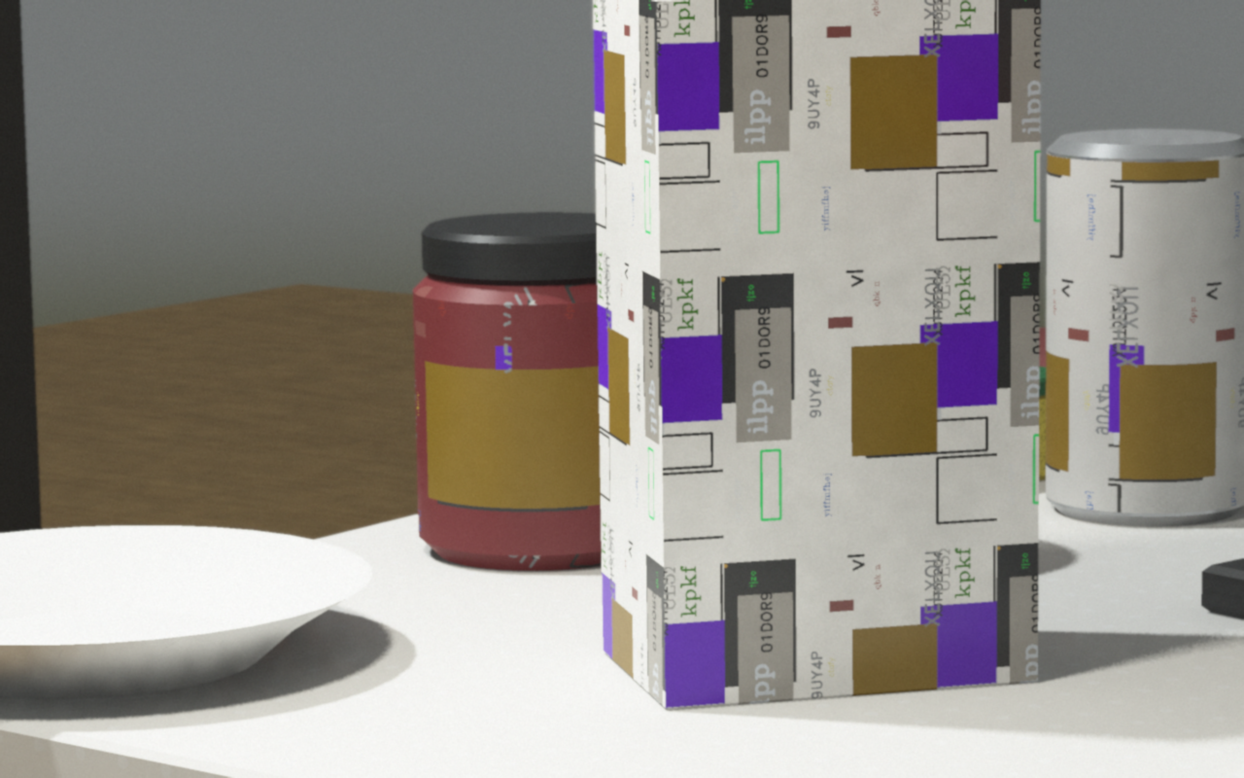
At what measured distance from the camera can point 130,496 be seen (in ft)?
16.541

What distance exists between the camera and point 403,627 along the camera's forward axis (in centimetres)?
102.7

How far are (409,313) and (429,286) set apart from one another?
575.7 cm

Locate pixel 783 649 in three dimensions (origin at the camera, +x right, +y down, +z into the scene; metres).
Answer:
(0.042, 0.067, 0.932)

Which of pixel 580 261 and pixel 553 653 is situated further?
pixel 580 261

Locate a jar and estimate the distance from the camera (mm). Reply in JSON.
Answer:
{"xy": [509, 391], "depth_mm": 1087}

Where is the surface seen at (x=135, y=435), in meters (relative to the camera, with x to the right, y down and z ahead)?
(-0.745, 0.071, 5.542)

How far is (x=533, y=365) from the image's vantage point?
42.70 inches

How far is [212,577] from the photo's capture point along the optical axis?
41.05 inches

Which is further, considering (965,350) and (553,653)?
(553,653)

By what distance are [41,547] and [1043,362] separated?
1.530 ft

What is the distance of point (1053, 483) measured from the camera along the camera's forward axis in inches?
46.21

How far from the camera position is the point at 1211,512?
3.788 feet

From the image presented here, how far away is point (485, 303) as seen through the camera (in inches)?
42.71

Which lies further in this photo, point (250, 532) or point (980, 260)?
point (250, 532)

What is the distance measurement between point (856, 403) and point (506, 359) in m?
0.185

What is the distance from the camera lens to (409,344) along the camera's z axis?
253.87 inches

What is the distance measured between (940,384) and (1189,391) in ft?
0.770
